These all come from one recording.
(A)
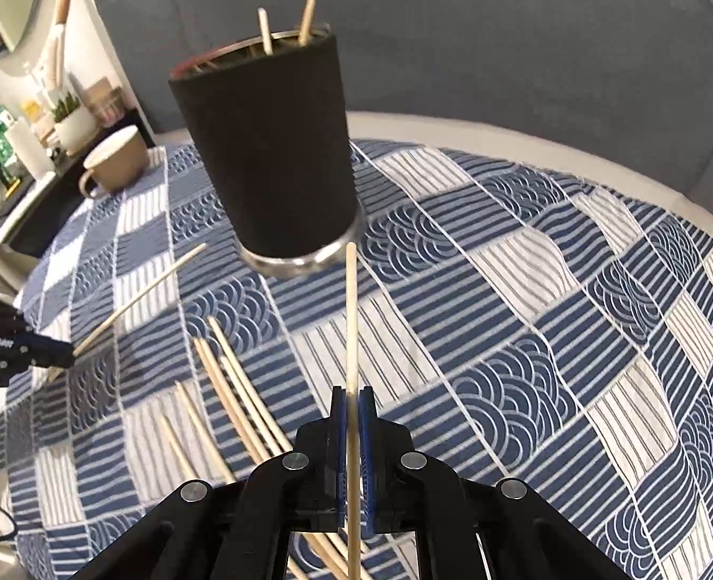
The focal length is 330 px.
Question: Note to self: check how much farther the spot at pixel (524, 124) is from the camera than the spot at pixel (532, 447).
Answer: 7 inches

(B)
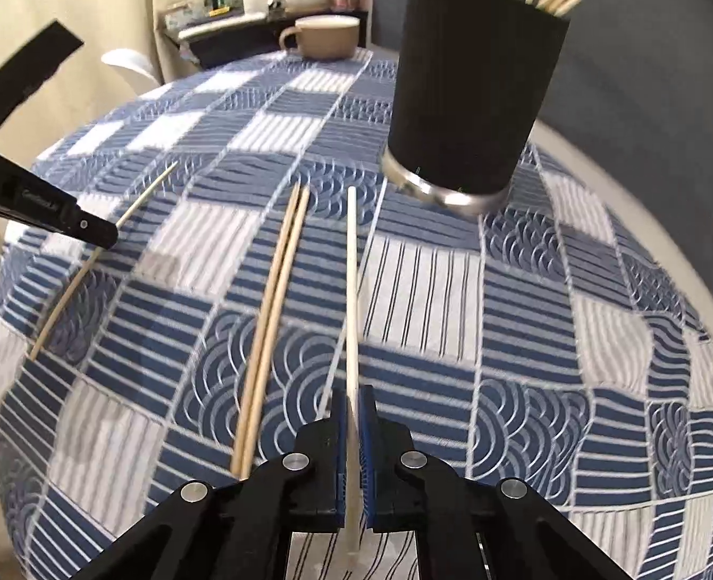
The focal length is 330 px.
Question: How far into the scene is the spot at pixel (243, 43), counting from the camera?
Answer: 17 inches

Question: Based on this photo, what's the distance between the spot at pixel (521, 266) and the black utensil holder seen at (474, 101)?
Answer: 4 inches

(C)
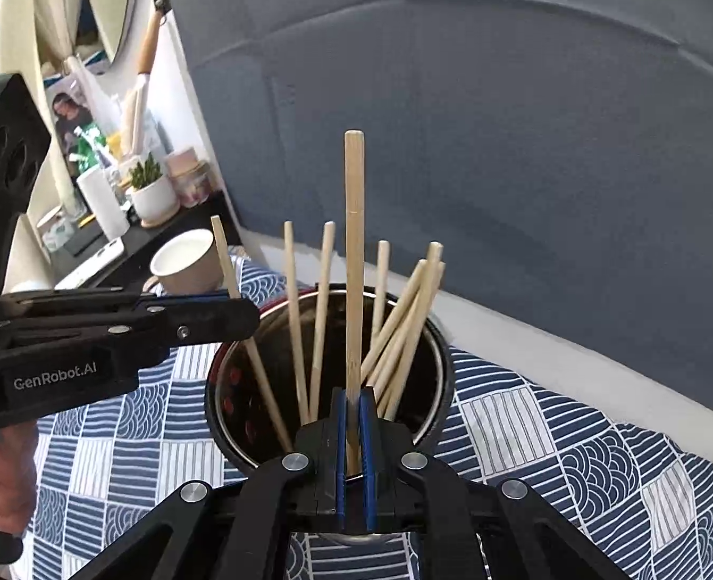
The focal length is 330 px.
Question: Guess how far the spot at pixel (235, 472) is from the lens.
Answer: 10 inches

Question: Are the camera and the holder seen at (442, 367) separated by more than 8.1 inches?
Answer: No

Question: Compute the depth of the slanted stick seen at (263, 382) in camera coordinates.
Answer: 6 inches

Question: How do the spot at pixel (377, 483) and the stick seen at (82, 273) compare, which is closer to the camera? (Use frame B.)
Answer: The spot at pixel (377, 483)

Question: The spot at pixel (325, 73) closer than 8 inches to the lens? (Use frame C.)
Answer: No

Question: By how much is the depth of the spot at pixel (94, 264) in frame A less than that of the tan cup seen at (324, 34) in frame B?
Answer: 3 inches

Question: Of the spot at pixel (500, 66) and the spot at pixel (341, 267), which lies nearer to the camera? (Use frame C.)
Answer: The spot at pixel (500, 66)

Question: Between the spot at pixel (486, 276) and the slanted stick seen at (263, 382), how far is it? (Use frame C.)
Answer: 10 inches

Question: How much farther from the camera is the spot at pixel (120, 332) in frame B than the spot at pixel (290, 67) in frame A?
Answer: 1 inch

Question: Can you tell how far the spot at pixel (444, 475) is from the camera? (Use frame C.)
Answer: 3 inches

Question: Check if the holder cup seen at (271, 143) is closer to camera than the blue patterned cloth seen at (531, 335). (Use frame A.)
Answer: Yes

